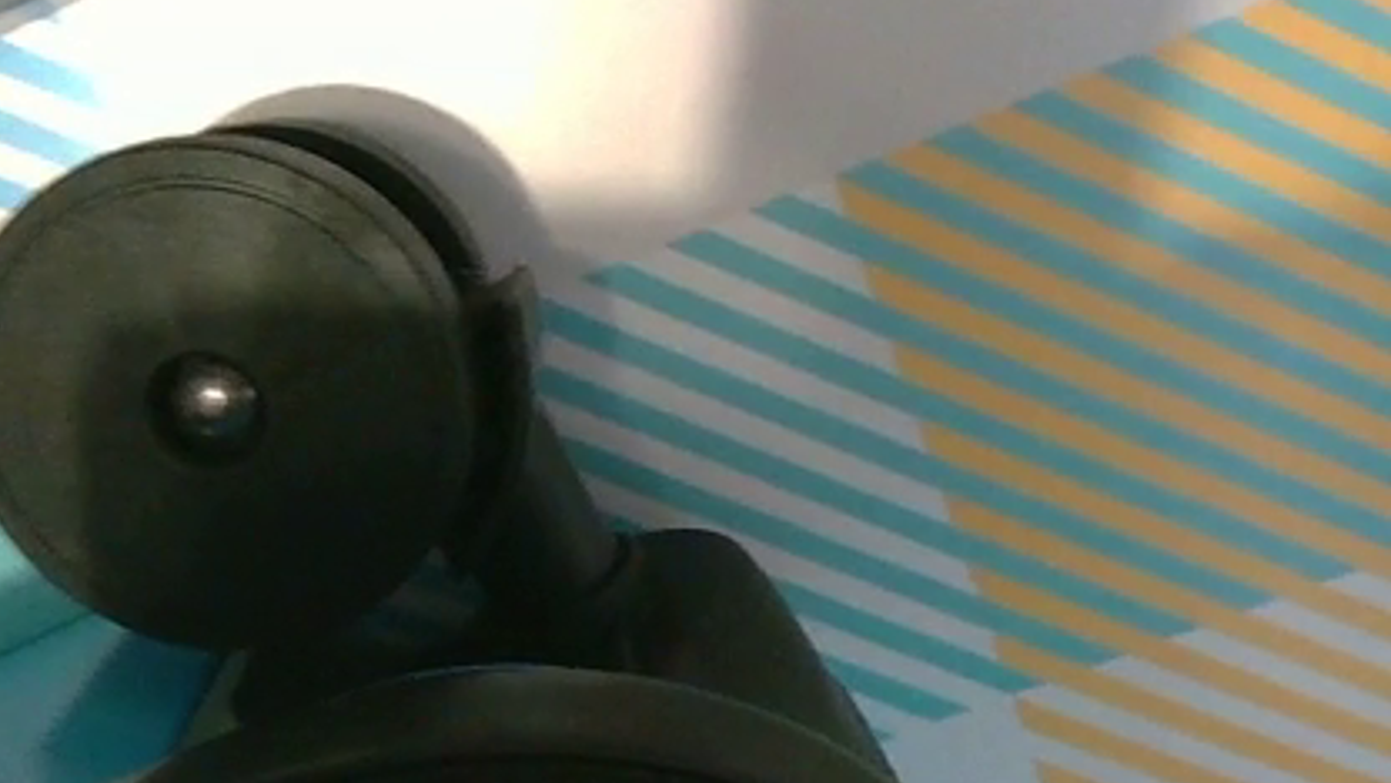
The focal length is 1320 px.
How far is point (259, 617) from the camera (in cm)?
15.2
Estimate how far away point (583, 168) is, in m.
0.181
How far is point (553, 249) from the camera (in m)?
0.184
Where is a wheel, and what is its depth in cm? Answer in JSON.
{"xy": [219, 399], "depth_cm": 14.5}
